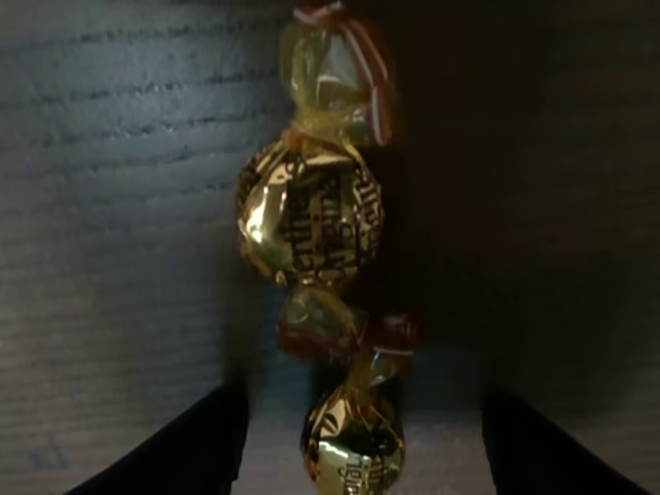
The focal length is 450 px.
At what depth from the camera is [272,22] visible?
6.8cm

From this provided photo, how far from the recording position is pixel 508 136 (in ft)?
0.239

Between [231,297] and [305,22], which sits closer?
[305,22]

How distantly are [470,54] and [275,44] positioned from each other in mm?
30

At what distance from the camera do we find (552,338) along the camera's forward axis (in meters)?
0.089

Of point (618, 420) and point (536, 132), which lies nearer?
point (536, 132)

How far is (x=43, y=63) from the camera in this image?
73mm

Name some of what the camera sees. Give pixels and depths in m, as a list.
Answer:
- round gold candy (311, 206): 0.065 m
- desk (70, 275): 0.088 m

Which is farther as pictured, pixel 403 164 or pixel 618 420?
pixel 618 420

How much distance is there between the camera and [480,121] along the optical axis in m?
0.072

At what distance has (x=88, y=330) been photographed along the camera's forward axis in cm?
9.3

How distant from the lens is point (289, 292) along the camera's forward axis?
80 mm

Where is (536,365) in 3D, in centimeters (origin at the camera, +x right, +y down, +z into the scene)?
(4.4, 2.5, 9.1)

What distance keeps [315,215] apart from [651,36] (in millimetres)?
59

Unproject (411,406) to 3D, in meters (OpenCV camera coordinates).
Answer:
(0.018, 0.035, 0.097)

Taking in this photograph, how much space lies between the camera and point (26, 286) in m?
0.089
